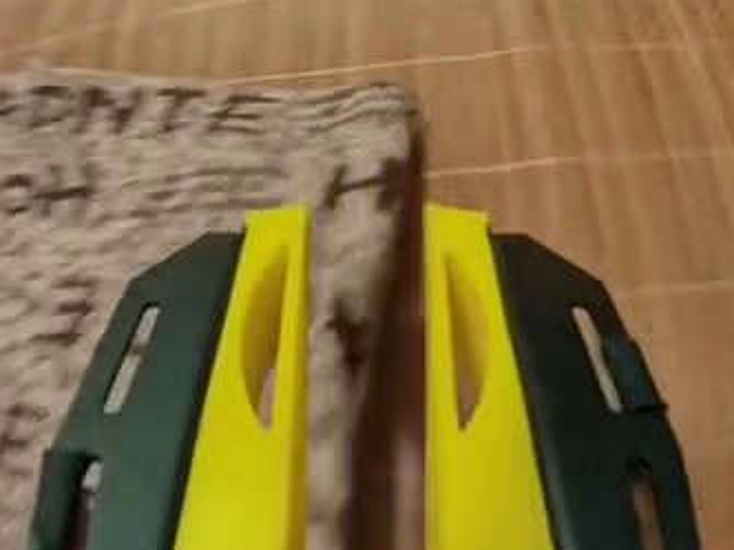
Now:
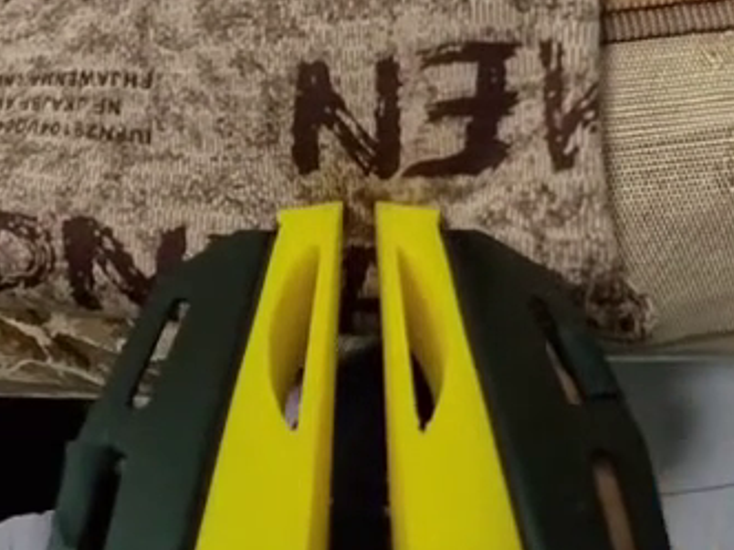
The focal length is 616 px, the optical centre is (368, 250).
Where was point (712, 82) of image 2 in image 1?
out of view
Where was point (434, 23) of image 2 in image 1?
out of view
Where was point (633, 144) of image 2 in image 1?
out of view
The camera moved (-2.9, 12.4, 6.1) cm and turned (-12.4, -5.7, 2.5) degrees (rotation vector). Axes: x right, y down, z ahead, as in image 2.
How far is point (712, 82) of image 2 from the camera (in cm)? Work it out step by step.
Same point in image 1: out of view, so can't triangulate
Estimated depth ≈ 14.0 cm
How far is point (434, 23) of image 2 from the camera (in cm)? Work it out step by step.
Same point in image 1: out of view, so can't triangulate
Estimated depth ≈ 13.0 cm
